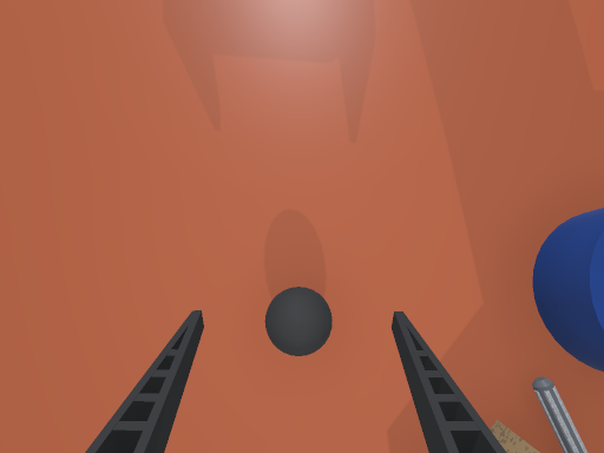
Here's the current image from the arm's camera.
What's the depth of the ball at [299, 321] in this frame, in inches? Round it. About 7 in.
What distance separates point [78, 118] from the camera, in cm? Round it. About 26 cm.
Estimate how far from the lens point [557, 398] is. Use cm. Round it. About 20 cm.
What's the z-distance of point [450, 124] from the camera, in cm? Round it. About 24 cm.
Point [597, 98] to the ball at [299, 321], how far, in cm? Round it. About 25 cm.
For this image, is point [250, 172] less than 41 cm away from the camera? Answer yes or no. Yes.
